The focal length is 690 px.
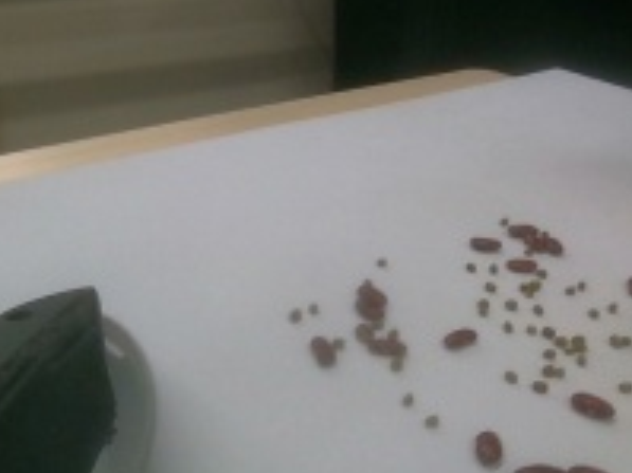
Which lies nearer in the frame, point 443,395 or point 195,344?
point 443,395

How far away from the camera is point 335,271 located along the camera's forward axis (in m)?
0.337

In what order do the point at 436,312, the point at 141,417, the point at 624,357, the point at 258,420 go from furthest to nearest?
the point at 436,312 → the point at 624,357 → the point at 258,420 → the point at 141,417

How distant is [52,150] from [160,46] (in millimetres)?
1125

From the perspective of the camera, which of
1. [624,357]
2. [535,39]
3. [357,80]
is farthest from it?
[357,80]

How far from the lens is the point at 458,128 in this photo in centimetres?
53.3

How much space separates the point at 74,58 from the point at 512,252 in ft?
4.367

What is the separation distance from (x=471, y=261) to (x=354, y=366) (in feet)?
0.351

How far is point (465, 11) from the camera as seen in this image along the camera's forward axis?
138.4cm

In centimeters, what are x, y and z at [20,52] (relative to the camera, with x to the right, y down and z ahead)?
(-58.2, -36.3, 142.0)

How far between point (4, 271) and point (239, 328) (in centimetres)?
12.2

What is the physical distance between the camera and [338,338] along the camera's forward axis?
0.290 m

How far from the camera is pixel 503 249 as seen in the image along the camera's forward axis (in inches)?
14.20

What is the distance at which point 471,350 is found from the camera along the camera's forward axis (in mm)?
282

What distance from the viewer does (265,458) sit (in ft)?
0.747

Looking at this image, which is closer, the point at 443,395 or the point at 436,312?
the point at 443,395

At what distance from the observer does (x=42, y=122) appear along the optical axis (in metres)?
1.494

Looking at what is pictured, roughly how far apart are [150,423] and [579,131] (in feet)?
1.464

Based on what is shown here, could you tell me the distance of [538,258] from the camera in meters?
0.352

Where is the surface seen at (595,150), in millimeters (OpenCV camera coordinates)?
(207, -63, 500)

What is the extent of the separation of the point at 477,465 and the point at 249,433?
0.079 metres

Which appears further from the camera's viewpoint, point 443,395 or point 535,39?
point 535,39

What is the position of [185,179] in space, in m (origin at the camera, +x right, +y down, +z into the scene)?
(-0.079, -0.034, 0.430)
